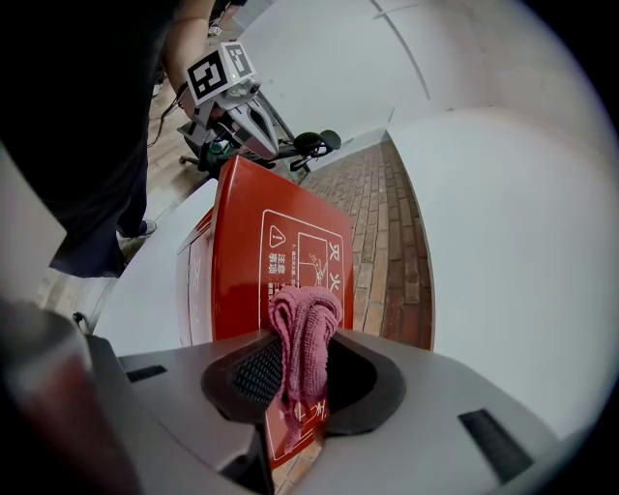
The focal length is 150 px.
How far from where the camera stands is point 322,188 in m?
1.478

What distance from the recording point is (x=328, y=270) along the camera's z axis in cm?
17.4

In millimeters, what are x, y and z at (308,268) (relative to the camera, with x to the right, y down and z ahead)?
(0, 19, 149)

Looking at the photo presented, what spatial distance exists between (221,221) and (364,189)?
43.52 inches

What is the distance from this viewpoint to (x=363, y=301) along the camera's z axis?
0.482 meters

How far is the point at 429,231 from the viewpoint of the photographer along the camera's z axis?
1.153 feet

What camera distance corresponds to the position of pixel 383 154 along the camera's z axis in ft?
4.328

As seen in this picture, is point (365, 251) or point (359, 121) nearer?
point (365, 251)

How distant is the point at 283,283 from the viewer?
0.410ft

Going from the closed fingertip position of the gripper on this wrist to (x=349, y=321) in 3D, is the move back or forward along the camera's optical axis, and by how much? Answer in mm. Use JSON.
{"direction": "forward", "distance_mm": 96}

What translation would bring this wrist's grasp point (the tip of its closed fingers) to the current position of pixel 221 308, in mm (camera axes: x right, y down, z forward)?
(-51, -14, -21)

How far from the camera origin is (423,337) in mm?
300

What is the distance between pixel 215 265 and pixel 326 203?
0.498 feet

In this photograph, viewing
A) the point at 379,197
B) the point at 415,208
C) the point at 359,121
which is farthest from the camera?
the point at 359,121

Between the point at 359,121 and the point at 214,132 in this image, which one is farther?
the point at 359,121

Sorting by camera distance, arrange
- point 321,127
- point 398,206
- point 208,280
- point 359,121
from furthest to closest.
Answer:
point 321,127 → point 359,121 → point 398,206 → point 208,280

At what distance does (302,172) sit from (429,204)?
224.4 centimetres

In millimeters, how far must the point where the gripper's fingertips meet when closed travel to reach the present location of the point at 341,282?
102

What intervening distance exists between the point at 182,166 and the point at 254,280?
1618 mm

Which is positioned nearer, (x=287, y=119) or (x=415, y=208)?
(x=415, y=208)

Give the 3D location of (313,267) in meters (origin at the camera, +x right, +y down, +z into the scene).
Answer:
(0.006, 0.019, 0.156)

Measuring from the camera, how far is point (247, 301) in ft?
0.326

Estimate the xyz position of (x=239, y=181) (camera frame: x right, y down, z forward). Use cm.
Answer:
(-5.4, -5.5, 10.3)

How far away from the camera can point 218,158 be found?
0.782 metres

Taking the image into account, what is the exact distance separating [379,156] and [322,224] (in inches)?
66.31

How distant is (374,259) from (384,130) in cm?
212.7

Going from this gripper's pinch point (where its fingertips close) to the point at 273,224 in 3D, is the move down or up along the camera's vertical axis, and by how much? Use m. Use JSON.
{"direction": "up", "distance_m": 0.075}
